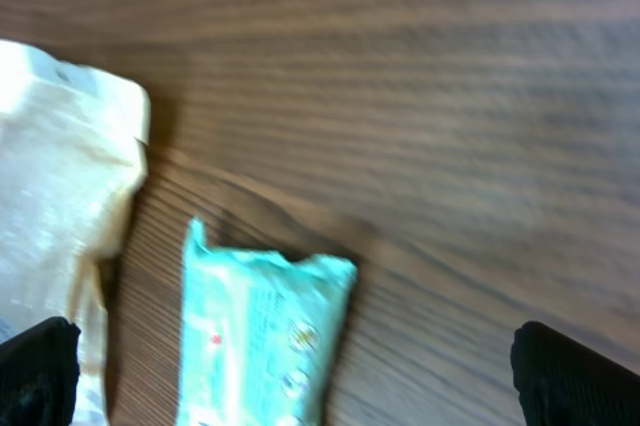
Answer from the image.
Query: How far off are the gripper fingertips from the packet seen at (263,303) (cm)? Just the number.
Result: 8.3
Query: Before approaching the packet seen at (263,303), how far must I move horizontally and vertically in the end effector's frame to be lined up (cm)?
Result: 1.7 to the left, then 4.6 down
